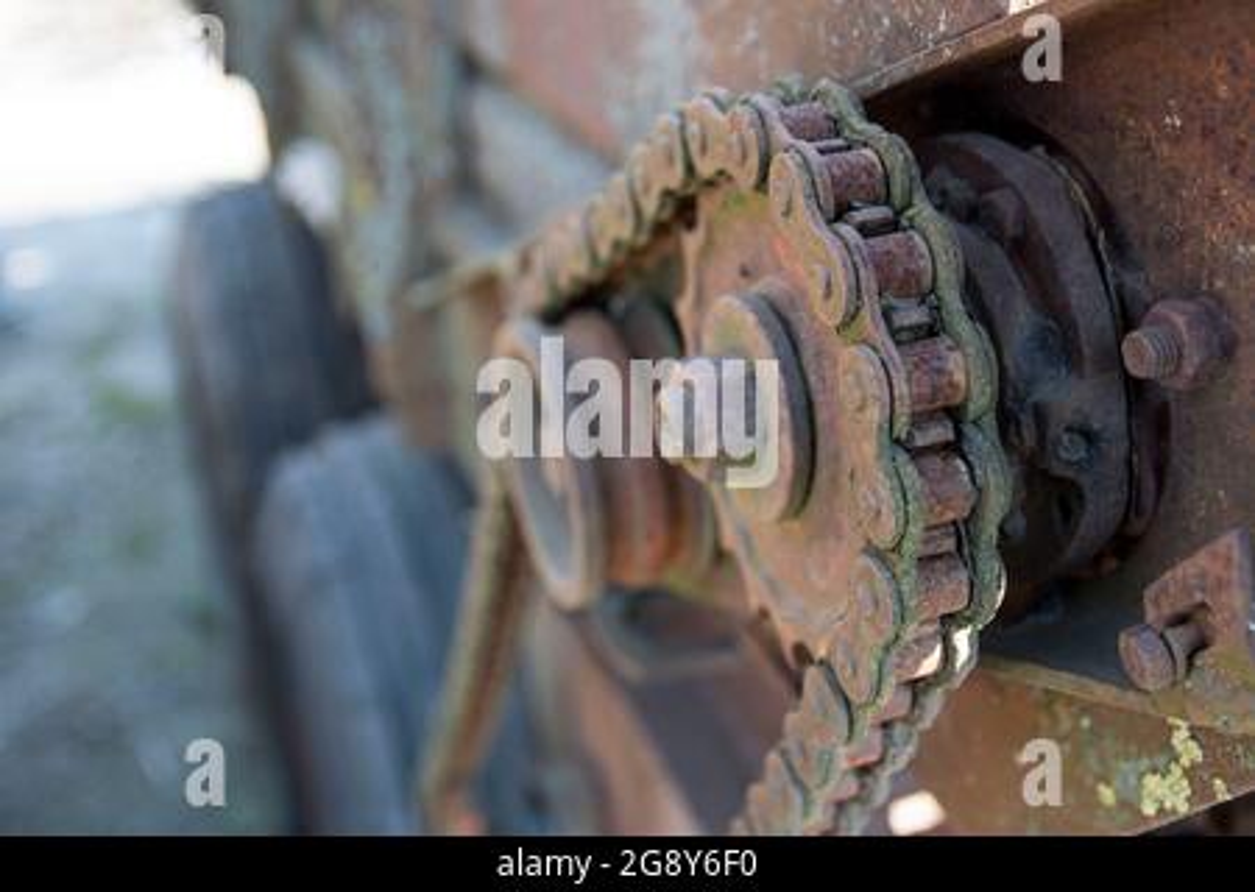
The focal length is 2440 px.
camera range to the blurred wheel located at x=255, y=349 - 298 centimetres
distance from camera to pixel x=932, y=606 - 121 centimetres
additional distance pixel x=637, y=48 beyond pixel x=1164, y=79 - 53 centimetres
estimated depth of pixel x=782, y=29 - 145 centimetres
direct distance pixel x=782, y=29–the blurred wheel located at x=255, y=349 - 163 centimetres
